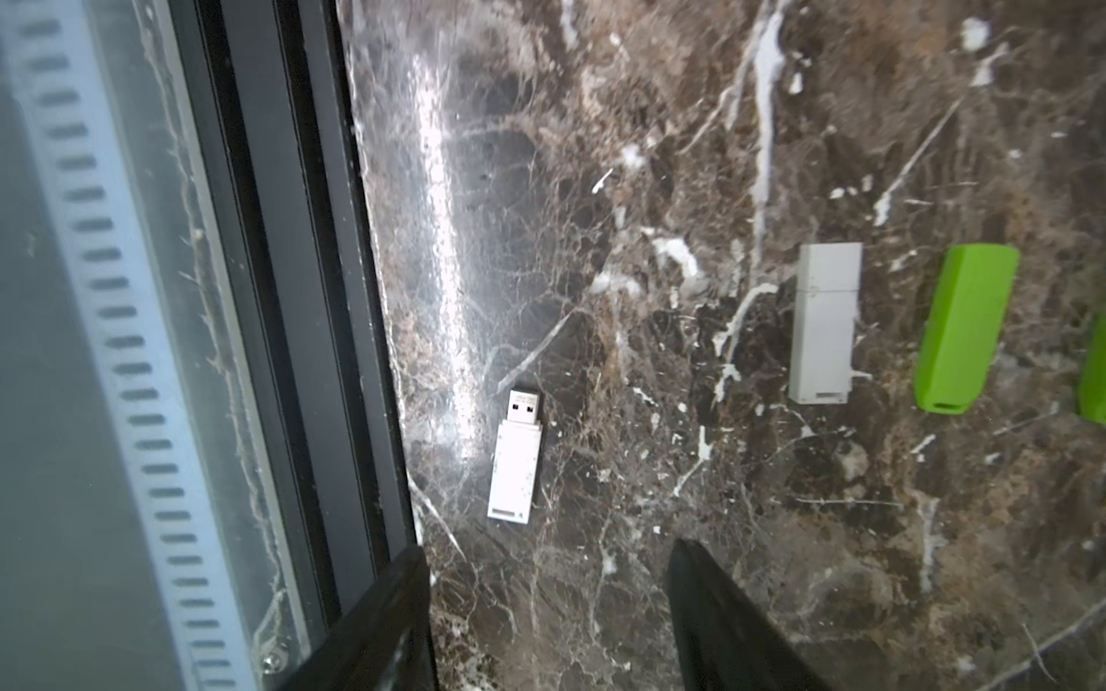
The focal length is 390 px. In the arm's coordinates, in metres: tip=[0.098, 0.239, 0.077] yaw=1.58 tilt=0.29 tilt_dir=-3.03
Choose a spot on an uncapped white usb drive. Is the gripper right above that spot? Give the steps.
Uncapped white usb drive: pixel (516, 458)
Where the gripper would land: (559, 439)
Offset right in the picture ≈ -0.017 m
Offset up in the picture ≈ -0.005 m
Picture right, in the arm's axes = (cos(yaw), sin(yaw)) = (cos(1.58), sin(1.58)) = (-0.009, 1.000)
Picture up, in the arm's axes = (-sin(yaw), cos(yaw)) = (-1.000, -0.009)
Move = offset right × picture right + offset up × picture up = -0.017 × (-0.009, 1.000) + (-0.005) × (-1.000, -0.009) = (0.005, -0.017) m
Goal = tip + move = (0.098, 0.239) + (0.005, -0.017) = (0.103, 0.222) m
Length of the move = √(0.005² + (-0.017)²) = 0.018 m
Lined up (within 0.02 m)? 0.018 < 0.02, so yes
